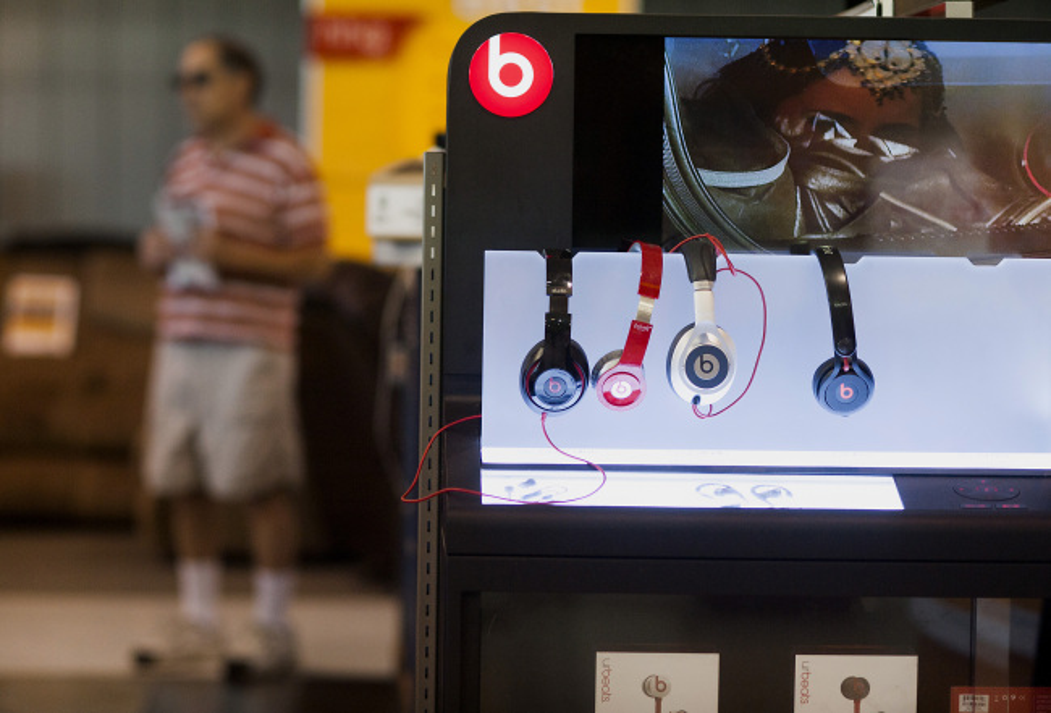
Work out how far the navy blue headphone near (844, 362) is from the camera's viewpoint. 2.01 m
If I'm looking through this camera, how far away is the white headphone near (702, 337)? 1.96 m
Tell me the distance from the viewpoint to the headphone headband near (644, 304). 1.96 m
